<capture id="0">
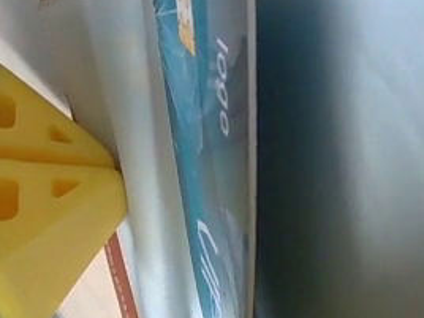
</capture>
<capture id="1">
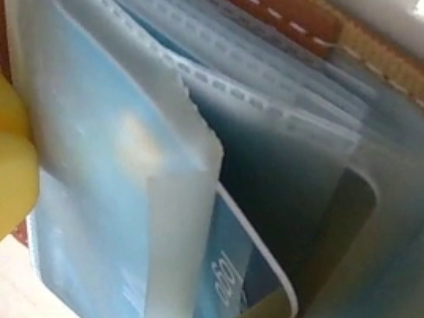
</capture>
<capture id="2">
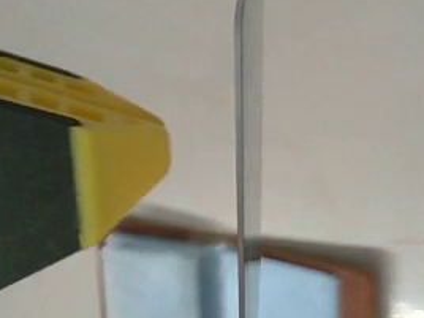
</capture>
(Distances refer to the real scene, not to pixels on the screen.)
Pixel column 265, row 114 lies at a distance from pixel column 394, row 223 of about 7.5 centimeters.
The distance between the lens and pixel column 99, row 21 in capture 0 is 12.0 centimeters.
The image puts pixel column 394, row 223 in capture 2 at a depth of 26.2 centimeters.
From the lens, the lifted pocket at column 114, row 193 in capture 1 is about 9.0 centimeters away.
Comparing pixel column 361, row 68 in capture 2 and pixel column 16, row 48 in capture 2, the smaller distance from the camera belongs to pixel column 361, row 68 in capture 2.
